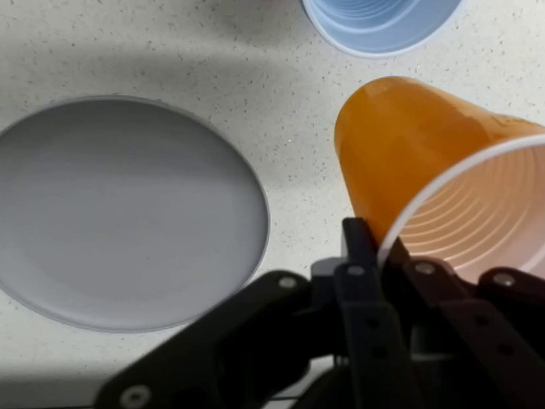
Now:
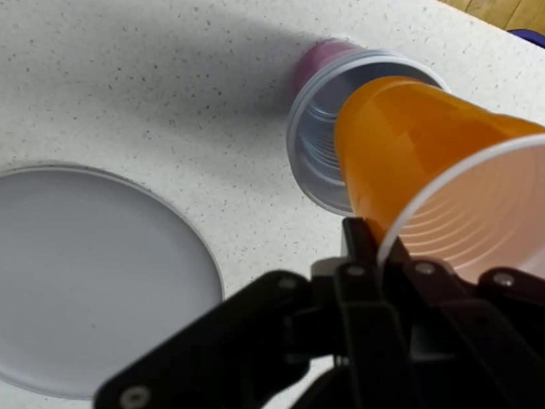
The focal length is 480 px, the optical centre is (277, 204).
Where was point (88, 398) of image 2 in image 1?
[161, 327]
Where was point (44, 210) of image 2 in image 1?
[69, 150]
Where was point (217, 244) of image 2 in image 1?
[247, 148]
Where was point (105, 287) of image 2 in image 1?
[148, 216]
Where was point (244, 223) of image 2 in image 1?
[269, 119]
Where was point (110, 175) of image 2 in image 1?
[124, 99]
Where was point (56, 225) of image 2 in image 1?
[85, 164]
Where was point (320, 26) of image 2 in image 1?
out of view
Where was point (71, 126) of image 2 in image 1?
[72, 54]
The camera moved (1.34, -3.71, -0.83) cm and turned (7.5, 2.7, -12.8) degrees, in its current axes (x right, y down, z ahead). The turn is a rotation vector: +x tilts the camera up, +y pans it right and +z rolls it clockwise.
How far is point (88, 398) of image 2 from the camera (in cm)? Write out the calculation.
In image 1: (161, 327)
Lens distortion: small
Corrected for the turn = (161, 327) rotated by (-7.5, -2.7, 12.8) degrees = (99, 365)
Disparity in y = 365 − 398 = -33 px
Pixels from centre = 365 − 204 = 161 px
Depth = (focal length × move down − pixels from centre × move ahead) ÷ disparity = (480 × (-3.71) − 161 × (-0.83)) ÷ (-33) = (-1780.8 − (-133.63)) ÷ (-33) = -1647.17 ÷ (-33) = 49.9 cm
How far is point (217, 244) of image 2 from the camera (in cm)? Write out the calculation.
In image 1: (247, 148)
Lens distortion: small
Corrected for the turn = (247, 148) rotated by (-7.5, -2.7, 12.8) degrees = (231, 203)
Disparity in y = 203 − 244 = -41 px
Pixels from centre = 203 − 204 = -1 px
Depth = (focal length × move down − pixels from centre × move ahead) ÷ disparity = (480 × (-3.71) − (-1) × (-0.83)) ÷ (-41) = (-1780.8 − 0.83) ÷ (-41) = -1781.63 ÷ (-41) = 43.5 cm
